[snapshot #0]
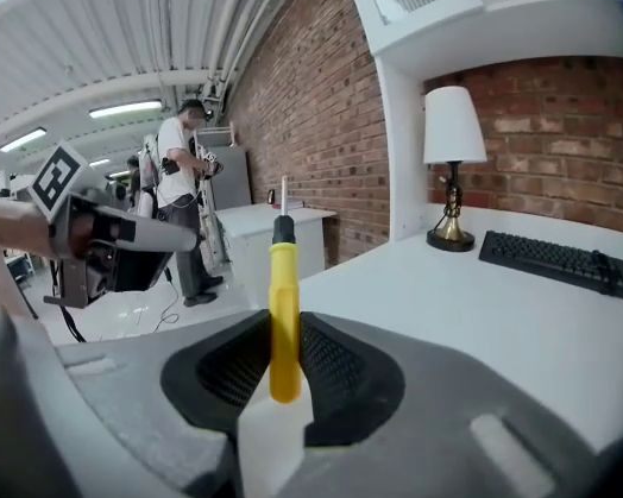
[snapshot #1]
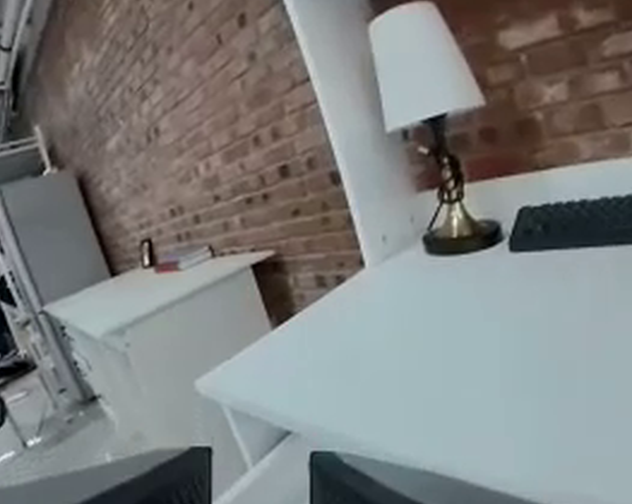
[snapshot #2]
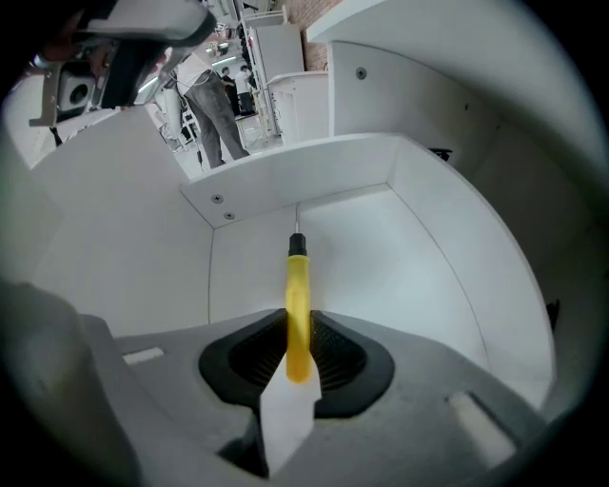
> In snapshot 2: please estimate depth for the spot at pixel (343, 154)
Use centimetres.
14.9
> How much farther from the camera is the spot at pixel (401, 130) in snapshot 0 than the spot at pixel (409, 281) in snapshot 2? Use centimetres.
27.4
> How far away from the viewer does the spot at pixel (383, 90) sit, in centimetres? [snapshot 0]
34.6
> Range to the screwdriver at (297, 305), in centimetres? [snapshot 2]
10.5
